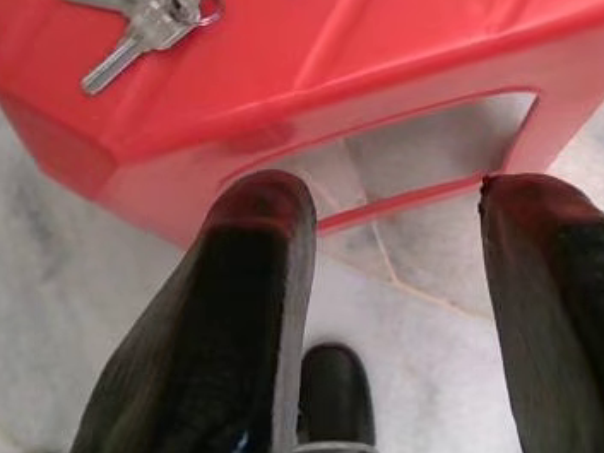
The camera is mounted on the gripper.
Comparing point <26, 135> with point <596, 305>, the object at greater depth is point <26, 135>.
From the camera's viewpoint, the farther of point <450, 70> and point <406, 233> is point <406, 233>.
Comparing point <599, 33> and point <48, 443>, the smaller distance from the camera belongs to point <599, 33>.
The range from the camera to point <158, 320> is 6.6 centimeters.
